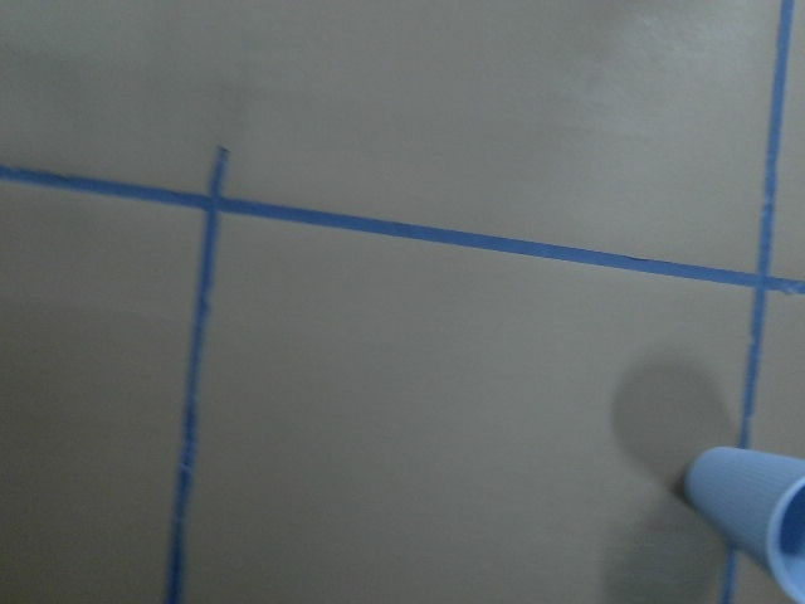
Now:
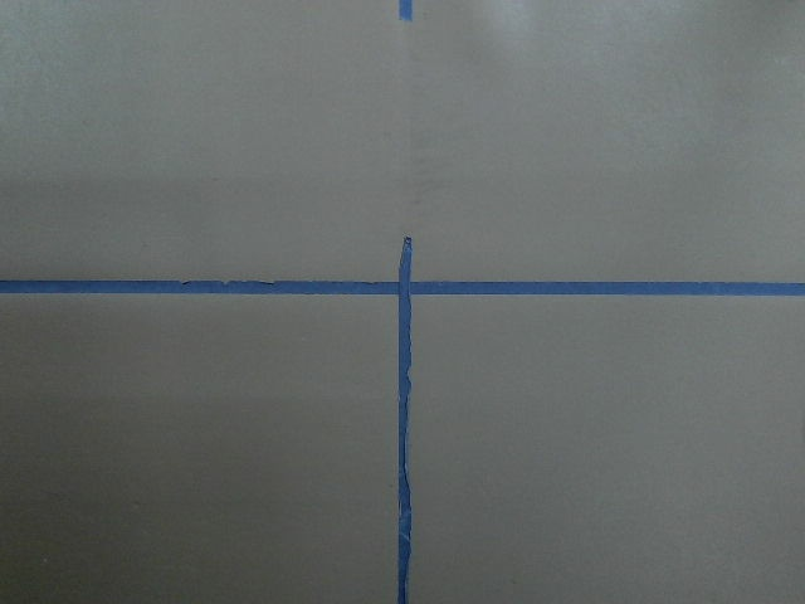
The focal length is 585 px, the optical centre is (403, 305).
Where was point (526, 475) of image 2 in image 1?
[324, 415]
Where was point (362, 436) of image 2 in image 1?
[151, 358]
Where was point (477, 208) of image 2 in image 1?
[304, 126]
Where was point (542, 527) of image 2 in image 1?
[335, 471]
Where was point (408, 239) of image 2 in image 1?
[224, 151]
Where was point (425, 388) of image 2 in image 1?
[226, 314]
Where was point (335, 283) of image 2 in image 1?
[136, 190]
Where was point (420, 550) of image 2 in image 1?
[202, 484]
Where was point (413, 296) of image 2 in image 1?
[222, 214]
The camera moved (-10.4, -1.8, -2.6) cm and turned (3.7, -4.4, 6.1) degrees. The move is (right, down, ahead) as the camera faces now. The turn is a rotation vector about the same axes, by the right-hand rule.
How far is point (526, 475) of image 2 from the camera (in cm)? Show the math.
Same point in image 1: (324, 415)
Lens distortion: small
Without the rotation = (324, 415) rotated by (-3.7, 4.4, -6.1) degrees = (383, 459)
Disparity in x = 383 − 526 = -143 px
Pixels from centre = 383 − 403 = -20 px
Depth = (focal length × move right − pixels from centre × move ahead) / disparity = (585 × (-10.4) − (-20) × (-2.6)) / (-143) = (-6084 − 52) / (-143) = -6136 / (-143) = 42.9 cm
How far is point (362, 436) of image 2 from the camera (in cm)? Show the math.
Same point in image 1: (151, 358)
Lens distortion: small
Without the rotation = (151, 358) rotated by (-3.7, 4.4, -6.1) degrees = (209, 418)
Disparity in x = 209 − 362 = -153 px
Pixels from centre = 209 − 403 = -194 px
Depth = (focal length × move right − pixels from centre × move ahead) / disparity = (585 × (-10.4) − (-194) × (-2.6)) / (-153) = (-6084 − 504.4) / (-153) = -6588.4 / (-153) = 43.1 cm
